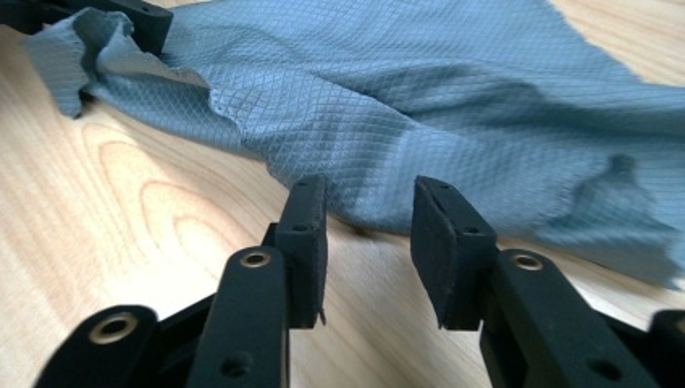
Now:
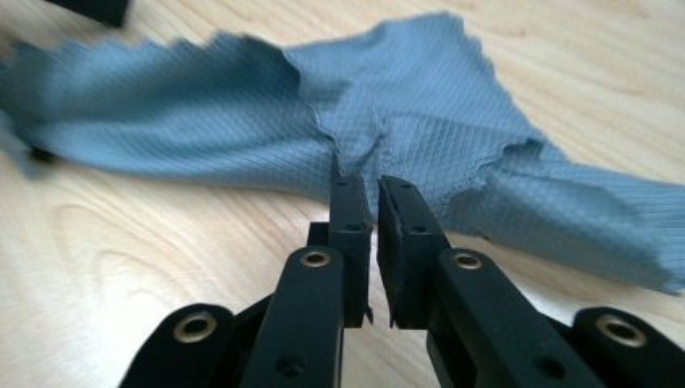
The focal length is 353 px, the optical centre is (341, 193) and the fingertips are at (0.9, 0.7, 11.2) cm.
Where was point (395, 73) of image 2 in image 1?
[437, 3]
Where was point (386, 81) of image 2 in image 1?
[426, 7]
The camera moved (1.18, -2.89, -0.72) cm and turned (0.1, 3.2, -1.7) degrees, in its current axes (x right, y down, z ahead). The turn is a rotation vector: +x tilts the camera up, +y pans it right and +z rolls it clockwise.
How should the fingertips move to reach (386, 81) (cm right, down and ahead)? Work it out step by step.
Match in image 1: (426, 7)
Lens distortion: small
With the camera's turn undone = (426, 7) rotated by (-0.1, -3.2, 1.7) degrees = (411, 12)
Shift in y = 12 - 81 = -69 px
Pixels from centre = 12 - 193 = -181 px
Depth = (focal length * move down - pixels from centre * move ahead) / shift = (353 * (-2.89) - (-181) * (-0.72)) / (-69) = (-1020.17 - 130.32) / (-69) = -1150.49 / (-69) = 16.7 cm
Right of the camera = (x - centre x) * depth / focal length = (386 - 341) * 16.7 / 353 = 2.1 cm
Down from the camera = (y - centre y) * depth / focal length = (81 - 193) * 16.7 / 353 = -5.3 cm
From the fingertips = (right, down, depth) - fingertips = (2.1, -5.3, 16.7) - (0.9, 0.7, 11.2) = (1.2, -6.0, 5.5) cm
Would the fingertips close on that exact spot? no
